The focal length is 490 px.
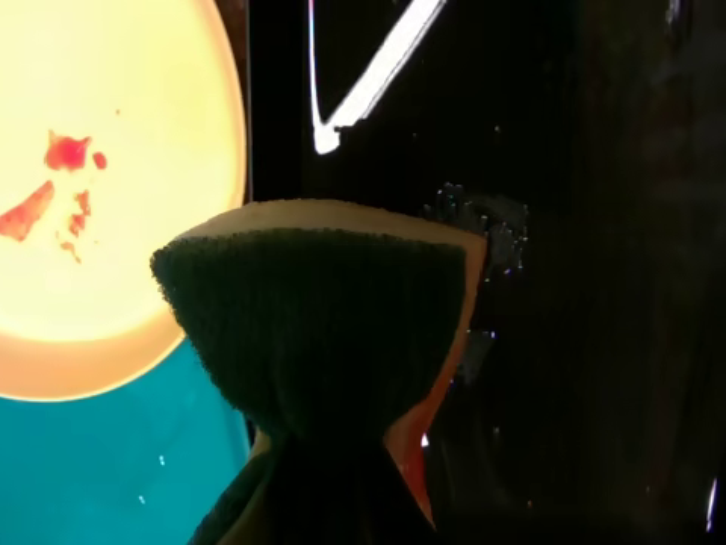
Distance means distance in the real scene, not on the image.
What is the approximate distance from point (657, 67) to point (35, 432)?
0.28 metres

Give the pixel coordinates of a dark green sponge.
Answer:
(322, 303)

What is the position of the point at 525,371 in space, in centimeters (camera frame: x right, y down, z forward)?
(6.3, 3.9, 19.6)

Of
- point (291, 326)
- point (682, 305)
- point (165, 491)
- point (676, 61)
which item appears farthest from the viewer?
point (165, 491)

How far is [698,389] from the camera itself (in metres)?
0.20

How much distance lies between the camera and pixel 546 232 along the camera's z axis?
18.3cm

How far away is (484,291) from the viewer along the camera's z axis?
18.9 cm

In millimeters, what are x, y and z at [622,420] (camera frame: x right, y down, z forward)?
(102, 58, 200)

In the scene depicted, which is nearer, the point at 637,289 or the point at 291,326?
the point at 291,326

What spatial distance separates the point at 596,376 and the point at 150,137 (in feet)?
0.62

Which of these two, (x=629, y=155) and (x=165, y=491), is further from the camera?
(x=165, y=491)

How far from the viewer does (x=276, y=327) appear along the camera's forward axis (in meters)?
0.08

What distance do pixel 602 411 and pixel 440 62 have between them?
14.7 cm

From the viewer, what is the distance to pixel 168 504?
0.22 m

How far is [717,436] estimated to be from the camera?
201 millimetres

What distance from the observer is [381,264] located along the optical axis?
0.08 metres

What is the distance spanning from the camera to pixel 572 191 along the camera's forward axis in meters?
0.18

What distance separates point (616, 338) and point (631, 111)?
83mm
